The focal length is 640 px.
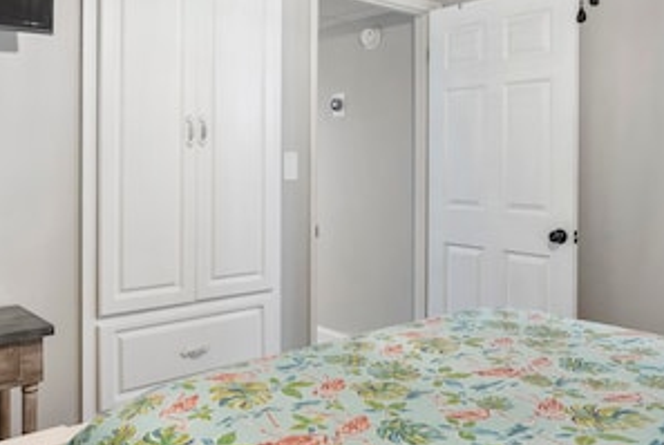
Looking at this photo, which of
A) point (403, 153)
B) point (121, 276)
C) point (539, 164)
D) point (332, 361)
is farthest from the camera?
point (403, 153)

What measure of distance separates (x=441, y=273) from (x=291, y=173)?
1.14m

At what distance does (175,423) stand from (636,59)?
2.80m

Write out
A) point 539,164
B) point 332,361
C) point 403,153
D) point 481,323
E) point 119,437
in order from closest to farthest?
1. point 119,437
2. point 332,361
3. point 481,323
4. point 539,164
5. point 403,153

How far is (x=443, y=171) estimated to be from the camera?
12.1ft

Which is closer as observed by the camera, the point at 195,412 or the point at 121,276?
the point at 195,412

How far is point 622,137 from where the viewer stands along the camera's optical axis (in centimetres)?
319

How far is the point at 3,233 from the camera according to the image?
7.33 feet

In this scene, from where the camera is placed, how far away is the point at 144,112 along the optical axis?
2.53 meters

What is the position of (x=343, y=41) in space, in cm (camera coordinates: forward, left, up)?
(448, -7, 129)

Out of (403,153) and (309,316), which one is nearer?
(309,316)

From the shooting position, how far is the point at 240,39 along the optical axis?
9.30 ft

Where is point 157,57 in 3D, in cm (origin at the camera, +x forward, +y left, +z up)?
(255, 72, 68)

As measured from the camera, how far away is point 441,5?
3830mm

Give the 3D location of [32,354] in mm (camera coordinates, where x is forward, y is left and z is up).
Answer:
(2031, 963, -418)

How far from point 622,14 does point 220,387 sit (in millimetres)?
2719

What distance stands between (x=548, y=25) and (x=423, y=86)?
34.3 inches

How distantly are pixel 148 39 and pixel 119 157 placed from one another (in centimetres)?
50

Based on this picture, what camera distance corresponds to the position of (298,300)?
10.7ft

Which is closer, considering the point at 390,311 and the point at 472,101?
the point at 472,101

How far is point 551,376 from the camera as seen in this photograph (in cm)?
159

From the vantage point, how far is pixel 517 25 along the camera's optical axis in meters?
3.29

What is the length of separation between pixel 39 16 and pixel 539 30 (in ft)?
7.60
